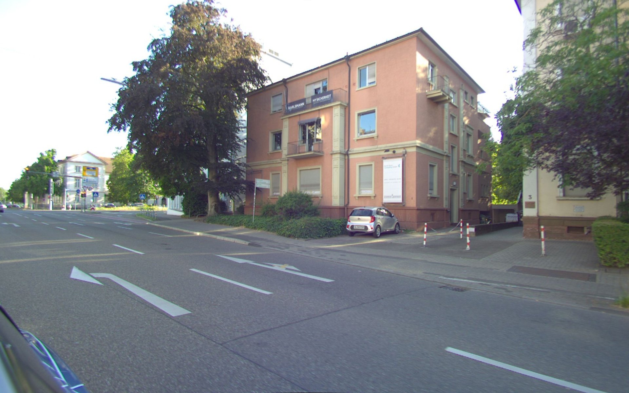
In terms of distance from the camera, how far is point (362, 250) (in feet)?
39.9

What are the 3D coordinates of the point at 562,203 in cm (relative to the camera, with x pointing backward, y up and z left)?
(-1435, -33, -1112)

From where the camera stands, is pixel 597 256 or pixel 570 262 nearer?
pixel 570 262

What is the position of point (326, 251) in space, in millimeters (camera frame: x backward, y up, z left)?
(-11928, -1999, -621)

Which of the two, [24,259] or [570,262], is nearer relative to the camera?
[24,259]

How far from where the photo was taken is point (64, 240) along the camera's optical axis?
13512mm

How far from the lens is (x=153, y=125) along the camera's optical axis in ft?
73.8

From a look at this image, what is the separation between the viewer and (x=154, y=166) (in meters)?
25.5

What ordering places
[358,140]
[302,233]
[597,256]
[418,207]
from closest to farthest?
1. [597,256]
2. [302,233]
3. [418,207]
4. [358,140]

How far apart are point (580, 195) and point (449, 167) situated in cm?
923

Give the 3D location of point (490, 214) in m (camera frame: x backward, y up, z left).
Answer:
(-36.86, -2.03, -20.39)

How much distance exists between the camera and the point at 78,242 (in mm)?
12717

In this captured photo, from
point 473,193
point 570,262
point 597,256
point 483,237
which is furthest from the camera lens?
point 473,193

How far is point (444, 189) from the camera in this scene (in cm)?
2200

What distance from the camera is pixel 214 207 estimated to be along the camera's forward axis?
27.0 meters

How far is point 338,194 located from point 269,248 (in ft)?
31.7

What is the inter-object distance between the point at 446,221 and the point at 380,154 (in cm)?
653

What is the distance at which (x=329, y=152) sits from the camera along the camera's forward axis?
22.5 metres

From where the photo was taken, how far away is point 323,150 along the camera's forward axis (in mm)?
22847

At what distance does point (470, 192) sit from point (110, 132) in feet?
93.4

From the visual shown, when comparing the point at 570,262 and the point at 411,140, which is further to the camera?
the point at 411,140

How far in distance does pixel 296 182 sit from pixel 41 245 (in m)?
15.7

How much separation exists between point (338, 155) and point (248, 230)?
7.61 meters
